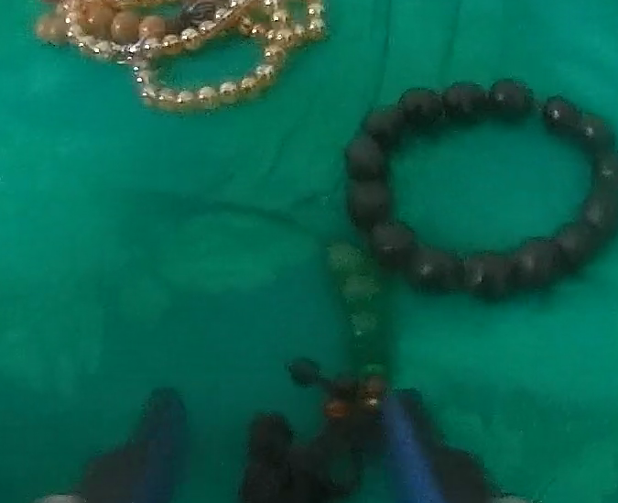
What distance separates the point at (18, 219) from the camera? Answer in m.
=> ~0.168 meters.
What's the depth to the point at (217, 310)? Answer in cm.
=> ~14.4 centimeters.
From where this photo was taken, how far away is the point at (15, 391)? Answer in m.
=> ~0.141 meters.
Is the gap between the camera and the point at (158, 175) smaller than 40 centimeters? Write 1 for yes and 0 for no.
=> 1
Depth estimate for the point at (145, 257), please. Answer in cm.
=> ~15.4 centimeters.
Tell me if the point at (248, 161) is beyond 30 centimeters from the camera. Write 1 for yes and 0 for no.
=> 0
